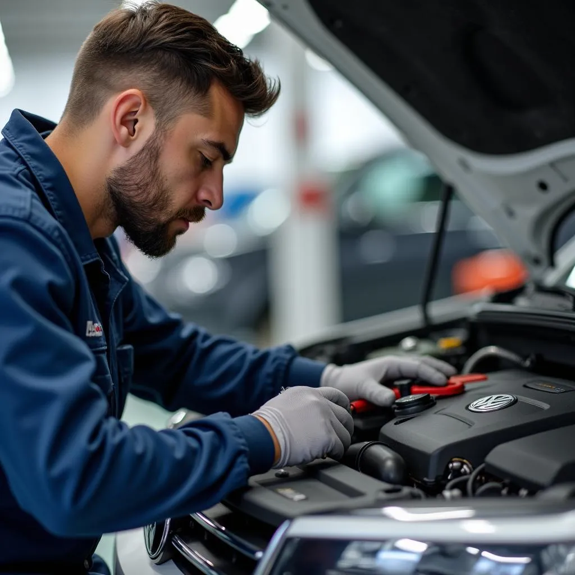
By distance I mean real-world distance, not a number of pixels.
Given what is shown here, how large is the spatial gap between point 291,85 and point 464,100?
8.41ft

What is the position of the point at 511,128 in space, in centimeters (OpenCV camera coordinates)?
(50, -35, 155)

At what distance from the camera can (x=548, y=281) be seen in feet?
5.69

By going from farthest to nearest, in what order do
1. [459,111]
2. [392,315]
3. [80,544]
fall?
[392,315]
[459,111]
[80,544]

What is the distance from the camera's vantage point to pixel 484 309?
5.11 ft

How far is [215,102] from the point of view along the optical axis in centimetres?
113

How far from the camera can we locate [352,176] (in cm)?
466

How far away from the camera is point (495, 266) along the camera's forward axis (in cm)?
426

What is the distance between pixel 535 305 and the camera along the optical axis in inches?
60.4

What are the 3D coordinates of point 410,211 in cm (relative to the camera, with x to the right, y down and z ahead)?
(81, -50, 458)

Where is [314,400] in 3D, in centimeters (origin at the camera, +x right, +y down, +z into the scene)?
(4, 17, 105)

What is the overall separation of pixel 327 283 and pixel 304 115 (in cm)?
101

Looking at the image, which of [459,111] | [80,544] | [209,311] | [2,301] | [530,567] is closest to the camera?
[530,567]

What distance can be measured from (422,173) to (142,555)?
13.0 feet

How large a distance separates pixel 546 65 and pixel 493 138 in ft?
0.89

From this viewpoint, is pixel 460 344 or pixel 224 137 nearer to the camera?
pixel 224 137

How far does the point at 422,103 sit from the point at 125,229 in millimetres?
758

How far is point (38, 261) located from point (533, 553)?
692 mm

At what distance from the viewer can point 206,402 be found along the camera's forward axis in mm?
1445

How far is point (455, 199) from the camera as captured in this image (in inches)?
184

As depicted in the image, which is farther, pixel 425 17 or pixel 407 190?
pixel 407 190

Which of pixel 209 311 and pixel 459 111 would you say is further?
pixel 209 311

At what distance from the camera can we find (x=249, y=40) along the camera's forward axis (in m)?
2.54
